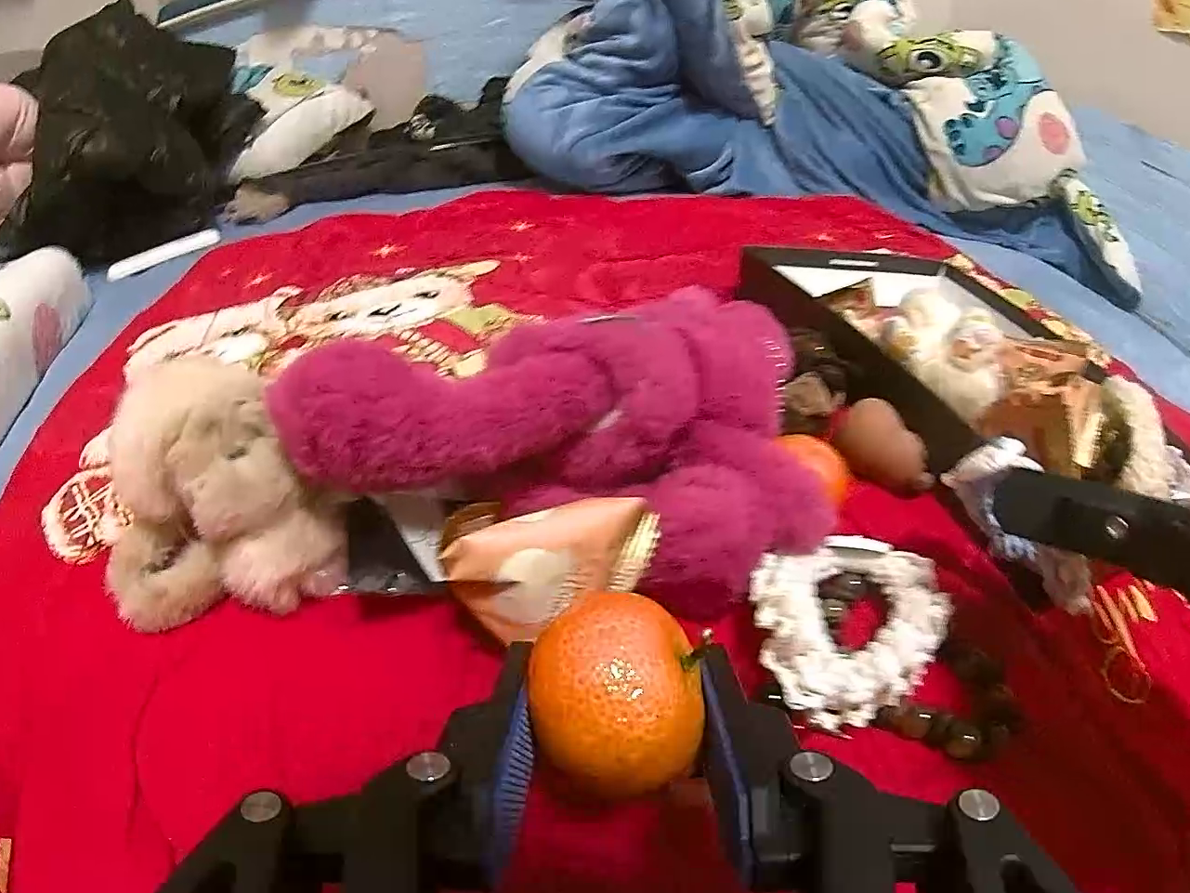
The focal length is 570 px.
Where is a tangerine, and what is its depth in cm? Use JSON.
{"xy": [617, 695], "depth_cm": 9.1}
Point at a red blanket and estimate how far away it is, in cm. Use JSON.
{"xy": [150, 709], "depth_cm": 11.7}
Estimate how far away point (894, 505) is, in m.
0.223
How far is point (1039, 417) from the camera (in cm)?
17.1
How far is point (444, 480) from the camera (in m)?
0.150
